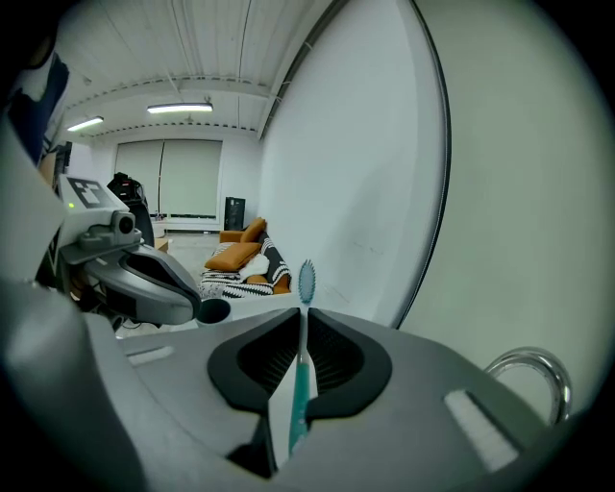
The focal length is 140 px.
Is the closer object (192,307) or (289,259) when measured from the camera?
(192,307)

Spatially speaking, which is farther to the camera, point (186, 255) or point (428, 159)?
point (186, 255)

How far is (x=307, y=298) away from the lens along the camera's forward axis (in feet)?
0.362

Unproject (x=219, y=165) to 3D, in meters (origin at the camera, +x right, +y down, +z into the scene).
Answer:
(-2.414, -2.079, 3.415)

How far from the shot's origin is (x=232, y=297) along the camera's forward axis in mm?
781

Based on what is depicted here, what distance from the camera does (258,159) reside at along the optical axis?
3648 millimetres

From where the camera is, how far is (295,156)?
3.286ft

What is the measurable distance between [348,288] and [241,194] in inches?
161.35

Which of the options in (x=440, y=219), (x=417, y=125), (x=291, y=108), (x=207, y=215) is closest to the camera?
(x=417, y=125)

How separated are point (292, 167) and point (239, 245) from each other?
1069 millimetres

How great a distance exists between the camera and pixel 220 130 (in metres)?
3.048

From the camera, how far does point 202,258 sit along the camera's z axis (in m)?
2.509

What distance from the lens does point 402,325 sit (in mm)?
407

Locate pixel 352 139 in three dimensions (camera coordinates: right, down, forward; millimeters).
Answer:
(162, -358, 443)

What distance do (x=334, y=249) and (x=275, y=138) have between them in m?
2.116

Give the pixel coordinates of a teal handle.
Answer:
(300, 396)

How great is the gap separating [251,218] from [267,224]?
2365mm

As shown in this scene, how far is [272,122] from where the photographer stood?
2.346 m
